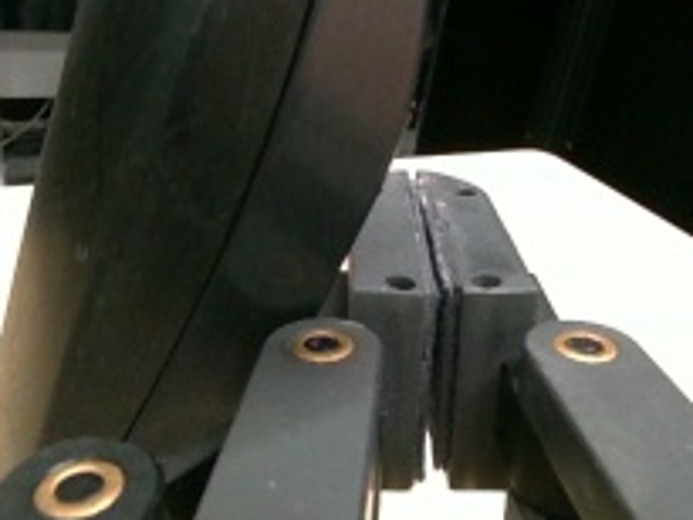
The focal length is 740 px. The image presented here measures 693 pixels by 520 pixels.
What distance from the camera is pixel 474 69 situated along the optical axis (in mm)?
1609

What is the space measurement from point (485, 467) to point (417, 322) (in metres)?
0.019

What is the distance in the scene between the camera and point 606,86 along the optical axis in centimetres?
154.7

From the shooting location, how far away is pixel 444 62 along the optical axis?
1.593m

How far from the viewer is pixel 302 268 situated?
0.083 m

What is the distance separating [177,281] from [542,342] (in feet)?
0.127

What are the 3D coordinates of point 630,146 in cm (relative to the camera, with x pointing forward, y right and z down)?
(150.4, 59.0, -23.6)

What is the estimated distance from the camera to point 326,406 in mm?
66

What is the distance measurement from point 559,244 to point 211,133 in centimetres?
51.7

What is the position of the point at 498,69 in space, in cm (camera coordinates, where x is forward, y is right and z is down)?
(161.8, 34.0, -42.7)

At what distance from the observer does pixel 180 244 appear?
3.05 inches

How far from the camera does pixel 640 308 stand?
0.495 metres

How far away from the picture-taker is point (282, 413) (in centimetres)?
6.5

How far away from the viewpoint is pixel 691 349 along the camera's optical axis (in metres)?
0.463

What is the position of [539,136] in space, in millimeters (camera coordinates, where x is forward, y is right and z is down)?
(1658, 440, -283)

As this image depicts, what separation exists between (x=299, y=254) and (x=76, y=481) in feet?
0.108
